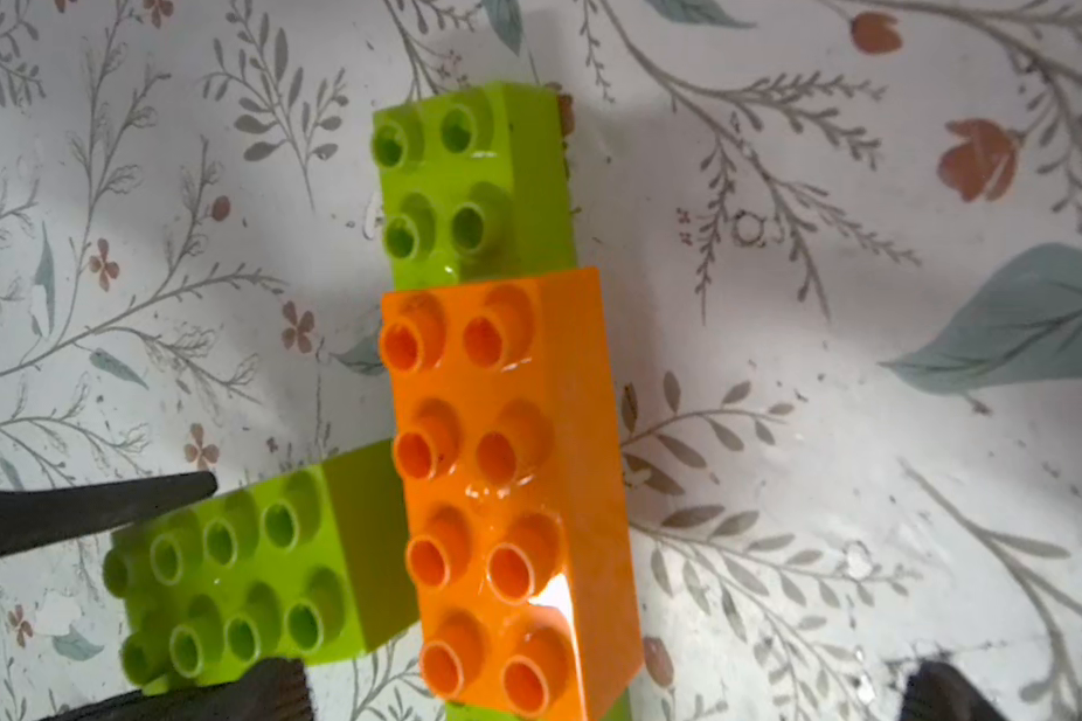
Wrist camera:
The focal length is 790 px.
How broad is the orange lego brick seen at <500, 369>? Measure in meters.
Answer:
0.036
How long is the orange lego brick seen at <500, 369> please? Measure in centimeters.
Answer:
6.2
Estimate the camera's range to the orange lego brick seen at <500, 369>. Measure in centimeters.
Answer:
11.7
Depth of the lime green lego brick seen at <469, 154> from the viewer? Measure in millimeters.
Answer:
138
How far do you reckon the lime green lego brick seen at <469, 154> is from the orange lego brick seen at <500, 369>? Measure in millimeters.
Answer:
40
